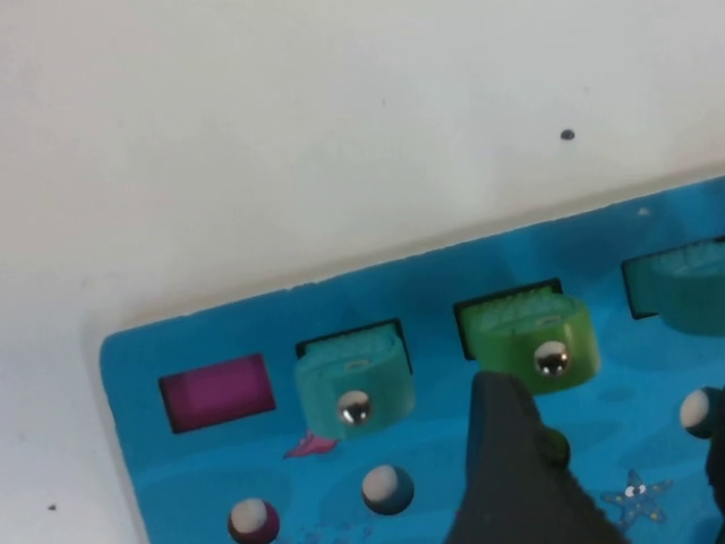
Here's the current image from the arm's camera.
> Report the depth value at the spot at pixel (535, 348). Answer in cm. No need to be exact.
The camera is 13 centimetres from the spot at pixel (535, 348).
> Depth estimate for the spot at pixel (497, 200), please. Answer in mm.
Approximately 166 millimetres.
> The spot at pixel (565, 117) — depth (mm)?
The camera is 166 millimetres from the spot at pixel (565, 117).
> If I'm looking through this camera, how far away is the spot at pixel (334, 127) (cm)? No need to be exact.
I'd say 17 centimetres.
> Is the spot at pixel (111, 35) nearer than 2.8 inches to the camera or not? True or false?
false
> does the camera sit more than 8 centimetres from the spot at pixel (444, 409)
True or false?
true
